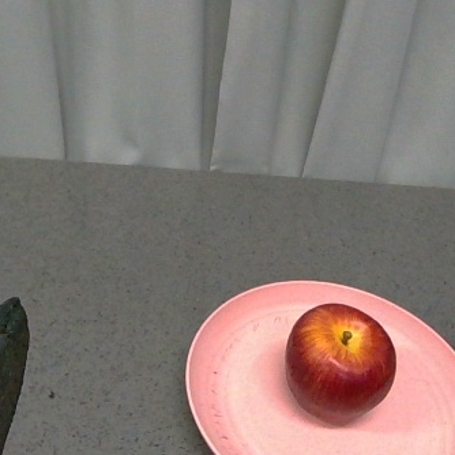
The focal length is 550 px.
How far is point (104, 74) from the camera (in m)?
0.69
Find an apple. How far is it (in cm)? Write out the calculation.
Location: (341, 357)
Edges: (296, 321), (377, 402)
Size in pixels = sqrt((377 - 296)^2 + (402 - 321)^2) = 115 px
Actual size: about 7.8 cm
Distance from the camera = focal length * actual size / size in pixels = 550 * 7.8 / 115 = 37.3 cm
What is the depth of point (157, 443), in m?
0.39
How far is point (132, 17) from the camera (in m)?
0.64
